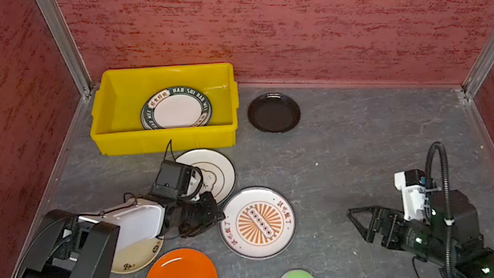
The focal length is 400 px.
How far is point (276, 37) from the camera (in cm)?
113.9
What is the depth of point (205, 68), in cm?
119.2
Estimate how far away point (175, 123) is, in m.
1.12
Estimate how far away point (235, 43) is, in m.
1.15
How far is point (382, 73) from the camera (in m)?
1.26
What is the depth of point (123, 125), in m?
1.14
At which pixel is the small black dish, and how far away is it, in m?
(272, 111), 1.167 m
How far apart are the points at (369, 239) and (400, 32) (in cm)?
65.9
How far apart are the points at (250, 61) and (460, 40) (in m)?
0.61
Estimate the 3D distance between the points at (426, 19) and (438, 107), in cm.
27.1
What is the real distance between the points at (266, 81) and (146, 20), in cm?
40.5
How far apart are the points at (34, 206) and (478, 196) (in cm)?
111.9
